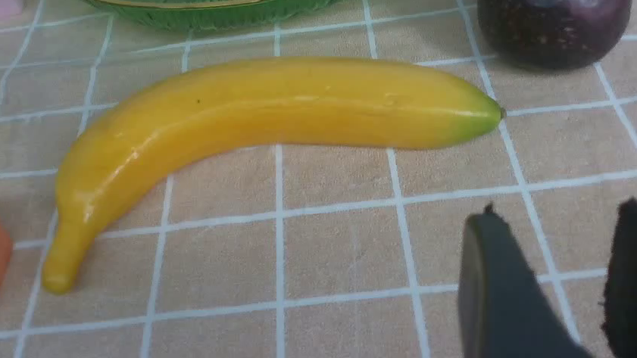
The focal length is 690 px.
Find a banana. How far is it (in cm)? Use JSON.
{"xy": [304, 100], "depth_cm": 28.1}
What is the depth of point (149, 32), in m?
0.38
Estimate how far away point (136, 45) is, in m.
0.37
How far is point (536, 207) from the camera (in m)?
0.26
